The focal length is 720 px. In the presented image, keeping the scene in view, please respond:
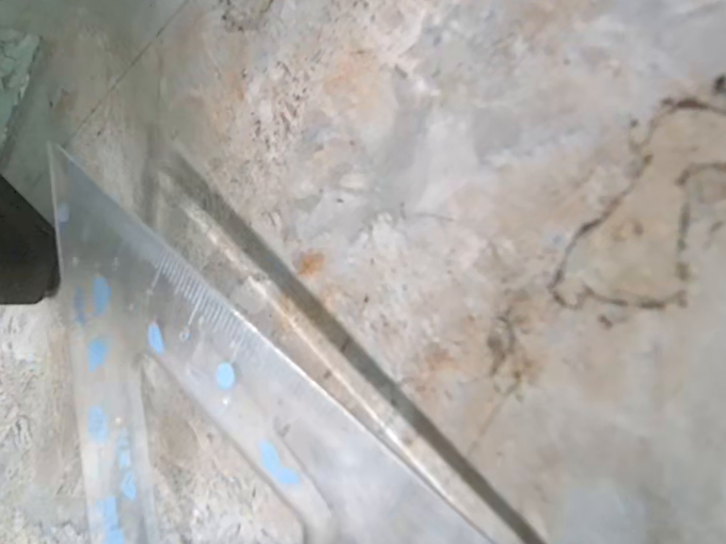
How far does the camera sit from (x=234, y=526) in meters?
0.11

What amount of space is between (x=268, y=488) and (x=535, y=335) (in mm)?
43

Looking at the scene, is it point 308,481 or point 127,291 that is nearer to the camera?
point 308,481

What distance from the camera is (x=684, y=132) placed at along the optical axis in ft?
0.28

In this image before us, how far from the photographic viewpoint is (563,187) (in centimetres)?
9.1

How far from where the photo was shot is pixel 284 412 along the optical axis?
10.6 cm

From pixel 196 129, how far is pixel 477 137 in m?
0.06

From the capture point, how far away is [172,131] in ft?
0.44

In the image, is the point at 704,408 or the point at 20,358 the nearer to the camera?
the point at 704,408

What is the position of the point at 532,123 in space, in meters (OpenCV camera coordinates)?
(0.020, -0.018, 0.095)

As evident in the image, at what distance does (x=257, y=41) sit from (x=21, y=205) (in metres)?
0.06

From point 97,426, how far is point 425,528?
6.7 centimetres

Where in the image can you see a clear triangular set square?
[289, 469]

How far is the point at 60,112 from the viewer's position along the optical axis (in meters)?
0.16

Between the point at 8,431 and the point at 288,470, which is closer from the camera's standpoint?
the point at 288,470

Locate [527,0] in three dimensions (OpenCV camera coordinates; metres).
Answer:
(0.021, -0.034, 0.100)

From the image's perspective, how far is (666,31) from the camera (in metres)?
0.09

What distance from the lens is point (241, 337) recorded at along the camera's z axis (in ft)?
0.37
